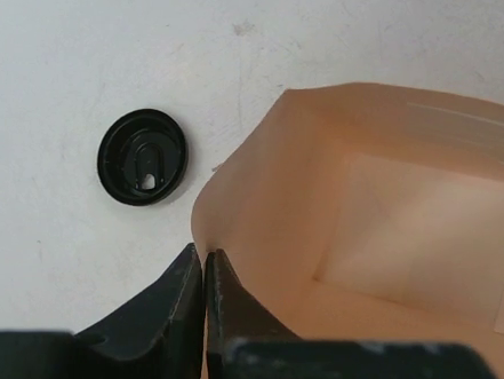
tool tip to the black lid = 29.0 cm
